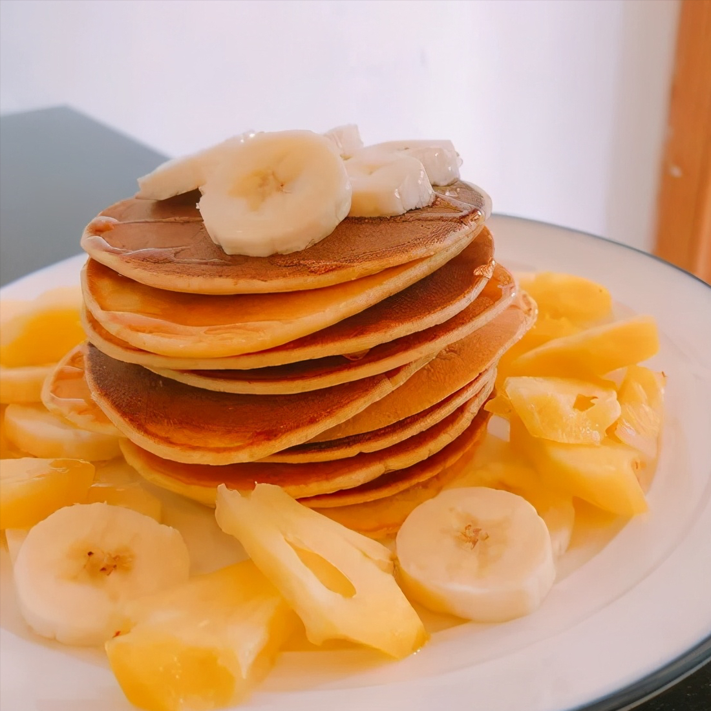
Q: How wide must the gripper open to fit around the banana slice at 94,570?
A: 3.7 cm
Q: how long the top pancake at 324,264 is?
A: 8.9 cm
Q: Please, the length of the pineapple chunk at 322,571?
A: 5.2 cm
